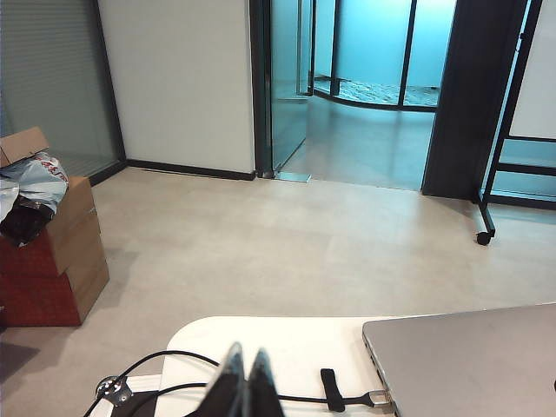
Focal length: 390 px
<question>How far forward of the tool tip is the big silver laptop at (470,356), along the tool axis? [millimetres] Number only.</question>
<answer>201</answer>
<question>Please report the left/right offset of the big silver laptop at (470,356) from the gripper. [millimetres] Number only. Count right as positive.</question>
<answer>+184</answer>
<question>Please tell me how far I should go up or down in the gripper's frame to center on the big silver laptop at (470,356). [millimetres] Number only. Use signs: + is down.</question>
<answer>+227</answer>
